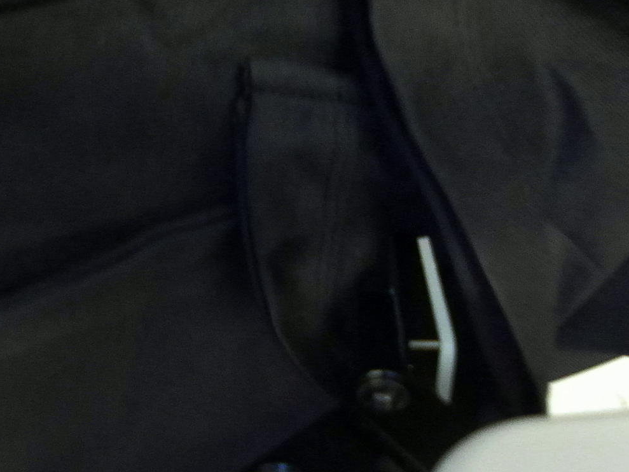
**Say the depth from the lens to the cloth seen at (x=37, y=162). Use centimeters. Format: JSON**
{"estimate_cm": 14.3}

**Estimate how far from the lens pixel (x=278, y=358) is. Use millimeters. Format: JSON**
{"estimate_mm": 192}

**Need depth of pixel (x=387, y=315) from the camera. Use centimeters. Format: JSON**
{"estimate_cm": 12.6}

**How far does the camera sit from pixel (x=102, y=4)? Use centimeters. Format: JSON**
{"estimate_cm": 12.8}

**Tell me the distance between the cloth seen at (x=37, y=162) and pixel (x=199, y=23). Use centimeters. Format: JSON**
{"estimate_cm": 4.4}

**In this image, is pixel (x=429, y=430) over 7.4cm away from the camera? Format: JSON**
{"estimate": true}

